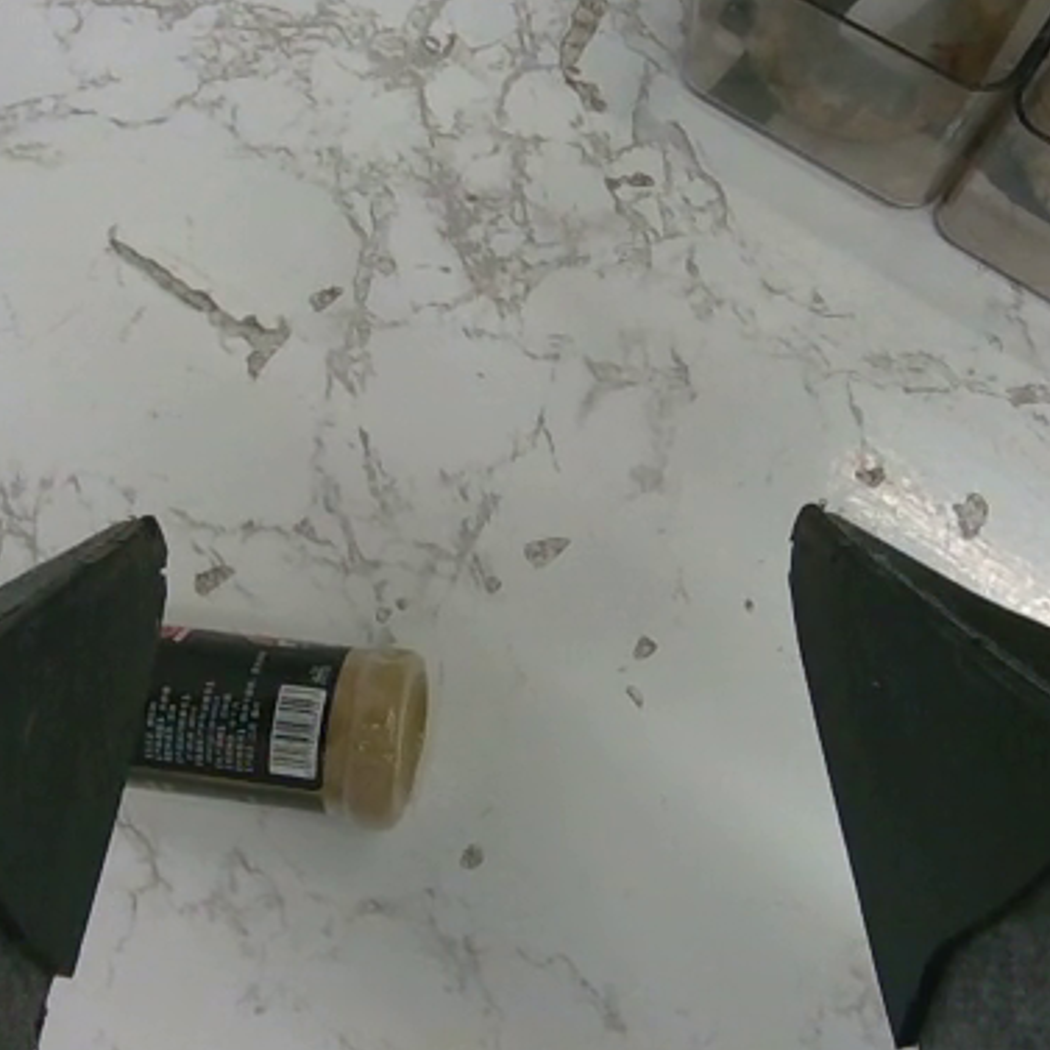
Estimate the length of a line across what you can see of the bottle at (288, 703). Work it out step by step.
True size: about 3.4 cm
Endpoints: (269, 801), (301, 643)
Apparent size = sqrt((301 - 269)^2 + (801 - 643)^2) = 161 px
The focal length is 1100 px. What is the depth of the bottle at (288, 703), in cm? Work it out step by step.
Distance = focal length * true size / apparent size = 1100 * 3.4 / 161 = 23.2 cm
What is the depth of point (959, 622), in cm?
10.3
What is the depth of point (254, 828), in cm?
26.4
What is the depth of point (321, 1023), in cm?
25.1
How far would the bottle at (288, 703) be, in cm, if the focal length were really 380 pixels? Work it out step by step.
Distance = focal length * true size / apparent size = 380 * 3.4 / 161 = 8.0 cm
